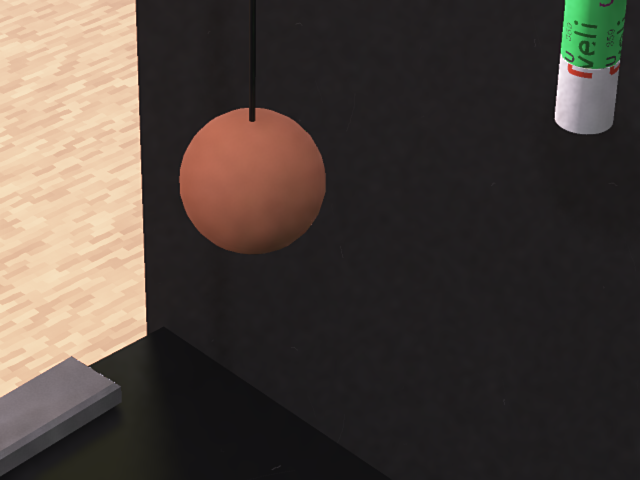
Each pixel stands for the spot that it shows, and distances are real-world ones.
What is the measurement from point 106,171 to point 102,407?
1.358 m

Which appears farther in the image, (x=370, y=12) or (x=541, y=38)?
(x=370, y=12)

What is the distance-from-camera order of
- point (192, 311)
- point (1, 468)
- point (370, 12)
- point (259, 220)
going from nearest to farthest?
point (259, 220)
point (370, 12)
point (1, 468)
point (192, 311)

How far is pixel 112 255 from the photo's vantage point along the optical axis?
2066 mm

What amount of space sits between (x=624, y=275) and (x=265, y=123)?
0.151 meters

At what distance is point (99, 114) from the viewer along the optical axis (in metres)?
2.293

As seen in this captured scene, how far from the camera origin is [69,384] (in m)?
0.853

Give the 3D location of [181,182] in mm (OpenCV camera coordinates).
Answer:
(-40, -17, 606)

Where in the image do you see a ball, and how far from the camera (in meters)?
[252, 181], 0.591 meters

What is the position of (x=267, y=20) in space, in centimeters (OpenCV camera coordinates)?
(-1.9, -8.1, 77.2)

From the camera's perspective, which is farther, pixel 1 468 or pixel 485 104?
pixel 1 468

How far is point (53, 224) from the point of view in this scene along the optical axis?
6.923ft

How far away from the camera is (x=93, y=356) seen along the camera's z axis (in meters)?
1.928

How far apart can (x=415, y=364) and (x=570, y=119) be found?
0.951ft

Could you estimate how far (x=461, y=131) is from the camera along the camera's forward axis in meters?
0.717

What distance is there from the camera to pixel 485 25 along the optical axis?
0.688 m

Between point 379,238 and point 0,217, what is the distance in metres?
1.390

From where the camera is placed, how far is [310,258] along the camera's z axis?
80.9 cm
